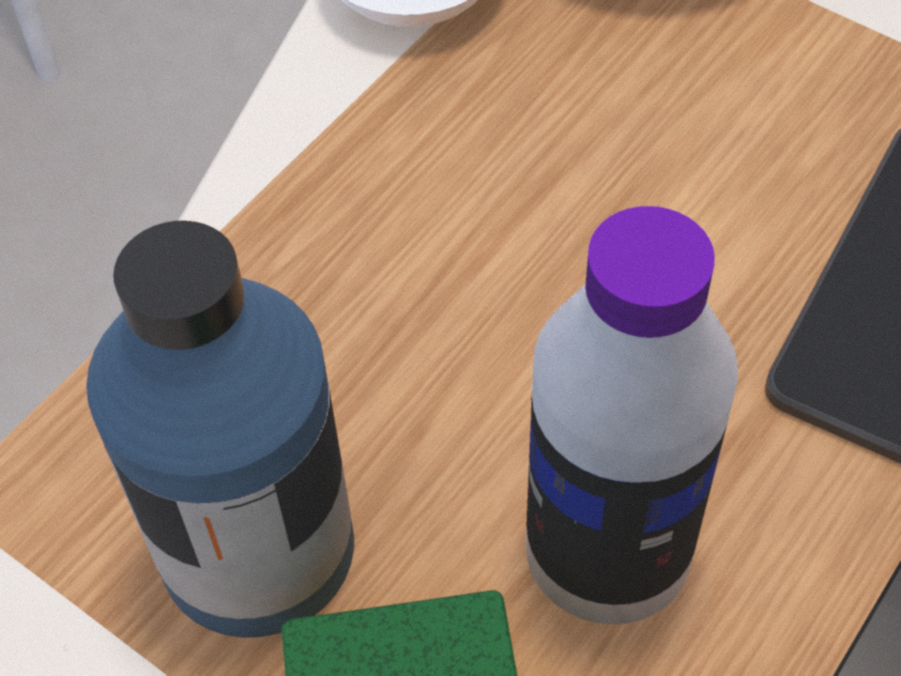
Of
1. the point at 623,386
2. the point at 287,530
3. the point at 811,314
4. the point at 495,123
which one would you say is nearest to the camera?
the point at 623,386

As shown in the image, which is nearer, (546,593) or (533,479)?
(533,479)

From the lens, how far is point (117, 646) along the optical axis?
1.522 feet

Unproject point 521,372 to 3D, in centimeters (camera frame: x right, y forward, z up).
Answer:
(2.5, 51.8, -1.2)

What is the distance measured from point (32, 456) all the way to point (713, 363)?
249 mm

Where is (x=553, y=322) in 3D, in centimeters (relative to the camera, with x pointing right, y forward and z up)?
(2.7, 38.7, 0.4)

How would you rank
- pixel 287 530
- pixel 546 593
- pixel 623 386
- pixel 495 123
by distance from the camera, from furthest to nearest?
pixel 495 123 > pixel 546 593 > pixel 287 530 > pixel 623 386

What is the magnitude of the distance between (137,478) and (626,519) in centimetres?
13.2

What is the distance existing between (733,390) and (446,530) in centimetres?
13.5

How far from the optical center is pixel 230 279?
0.36 metres

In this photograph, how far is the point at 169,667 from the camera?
1.508ft

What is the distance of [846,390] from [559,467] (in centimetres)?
14.8

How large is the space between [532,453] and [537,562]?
5.6cm

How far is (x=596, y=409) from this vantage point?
37.2cm

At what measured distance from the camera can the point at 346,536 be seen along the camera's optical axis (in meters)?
0.46

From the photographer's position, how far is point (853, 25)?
0.61m

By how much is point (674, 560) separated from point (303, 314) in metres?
0.13

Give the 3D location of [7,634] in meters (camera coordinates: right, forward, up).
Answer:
(-0.140, 0.467, -0.094)

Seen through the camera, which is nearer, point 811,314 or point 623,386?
point 623,386

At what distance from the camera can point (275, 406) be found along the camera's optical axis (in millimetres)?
379

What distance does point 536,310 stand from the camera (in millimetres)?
533

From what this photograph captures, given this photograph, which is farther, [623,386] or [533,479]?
[533,479]

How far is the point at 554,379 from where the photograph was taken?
38.0 cm
